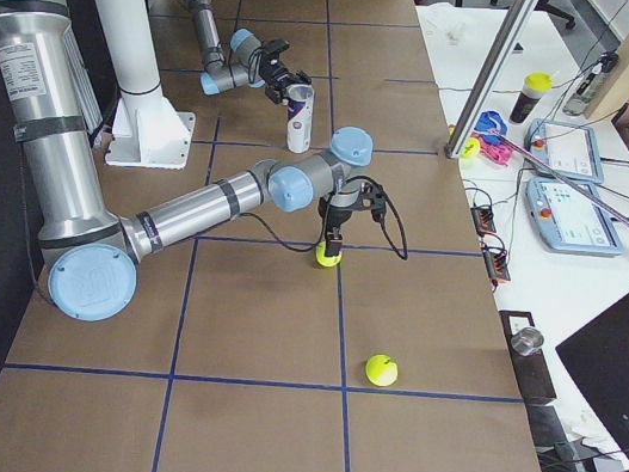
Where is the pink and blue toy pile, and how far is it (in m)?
(494, 142), 1.606 m
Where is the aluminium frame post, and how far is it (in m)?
(526, 6), 1.037 m
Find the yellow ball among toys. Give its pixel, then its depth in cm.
(470, 148), 154.6 cm
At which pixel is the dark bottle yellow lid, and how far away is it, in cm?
(535, 83), 156.0 cm
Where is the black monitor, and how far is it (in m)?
(598, 357), 0.897 m
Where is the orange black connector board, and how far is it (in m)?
(494, 253), 1.294 m
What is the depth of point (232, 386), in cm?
100.9
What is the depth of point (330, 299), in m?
1.142
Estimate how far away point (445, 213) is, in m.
1.304
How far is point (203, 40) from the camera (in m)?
1.495
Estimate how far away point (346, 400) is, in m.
0.991
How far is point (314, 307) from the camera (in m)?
1.125
